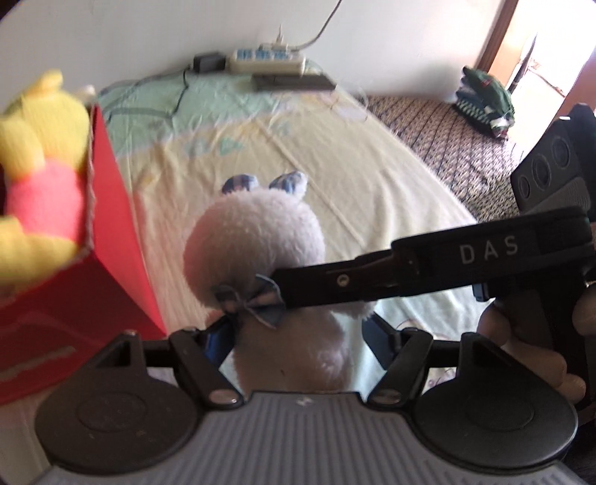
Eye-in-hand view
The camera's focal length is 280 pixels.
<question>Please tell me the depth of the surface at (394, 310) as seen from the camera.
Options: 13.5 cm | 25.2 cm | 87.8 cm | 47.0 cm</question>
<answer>25.2 cm</answer>
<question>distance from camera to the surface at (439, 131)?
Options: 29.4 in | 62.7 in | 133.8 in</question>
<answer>29.4 in</answer>
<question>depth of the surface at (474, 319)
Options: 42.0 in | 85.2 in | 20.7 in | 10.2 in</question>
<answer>10.2 in</answer>
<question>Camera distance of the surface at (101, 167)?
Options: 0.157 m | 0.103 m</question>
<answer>0.157 m</answer>
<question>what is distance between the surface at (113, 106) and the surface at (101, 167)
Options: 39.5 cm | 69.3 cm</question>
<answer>39.5 cm</answer>
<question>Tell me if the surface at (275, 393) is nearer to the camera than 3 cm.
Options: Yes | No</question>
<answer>No</answer>
